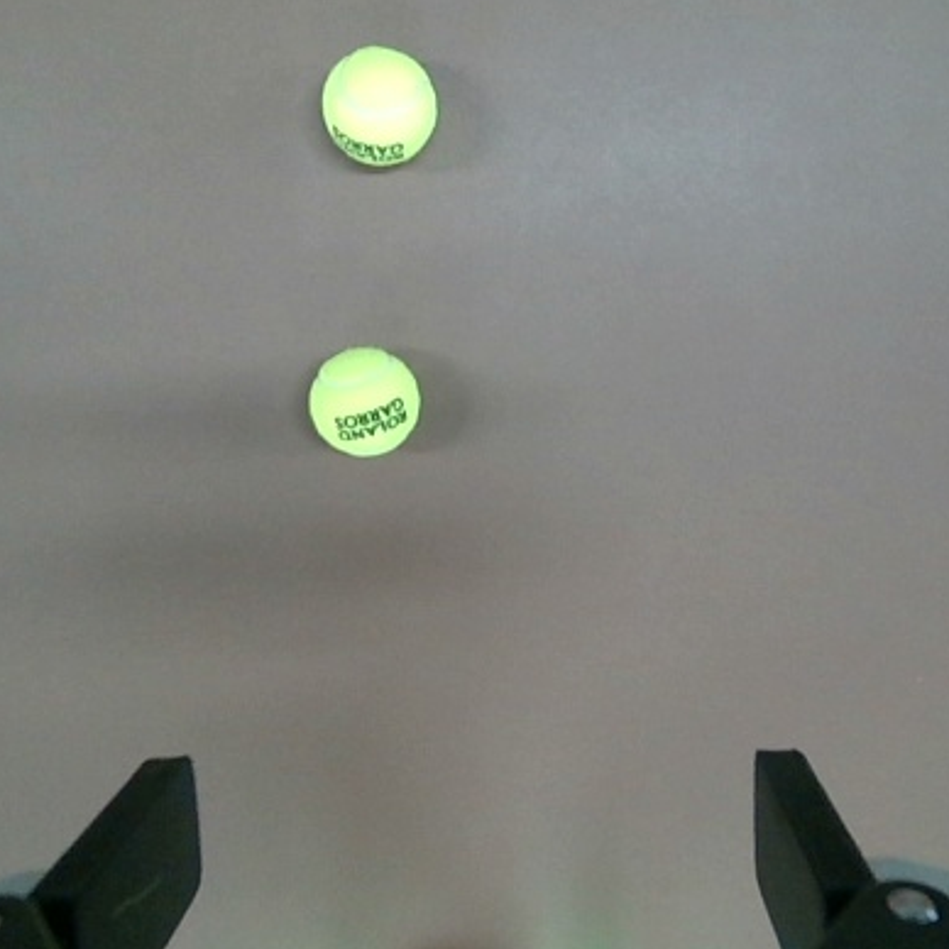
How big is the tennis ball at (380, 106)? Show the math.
True size ~ 6.5 cm
Edges: (380, 47), (380, 165)
Size in pixels = 165 - 47 = 118 px
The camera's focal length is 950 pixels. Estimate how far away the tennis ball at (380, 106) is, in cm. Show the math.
Distance = focal length * true size / size in pixels = 950 * 6.5 / 118 = 52.3 cm
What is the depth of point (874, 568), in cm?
65.6
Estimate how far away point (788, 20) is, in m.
0.589
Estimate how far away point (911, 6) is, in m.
0.589
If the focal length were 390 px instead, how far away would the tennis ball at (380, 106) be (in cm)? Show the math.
Distance = focal length * true size / size in pixels = 390 * 6.5 / 118 = 21.5 cm
